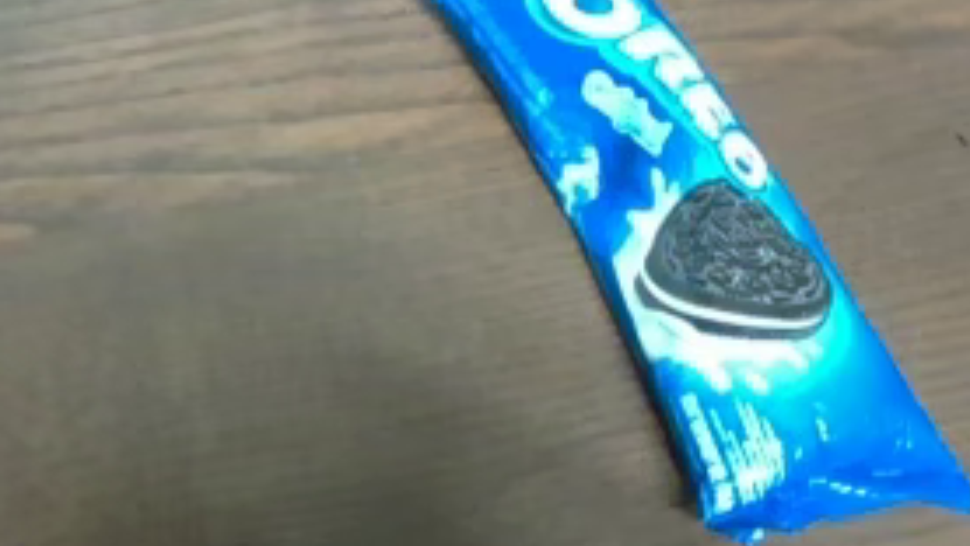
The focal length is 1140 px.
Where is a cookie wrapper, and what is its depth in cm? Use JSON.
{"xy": [807, 446], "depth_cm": 24.2}
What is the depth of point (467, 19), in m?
0.321
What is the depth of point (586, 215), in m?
0.292
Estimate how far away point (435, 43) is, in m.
0.345
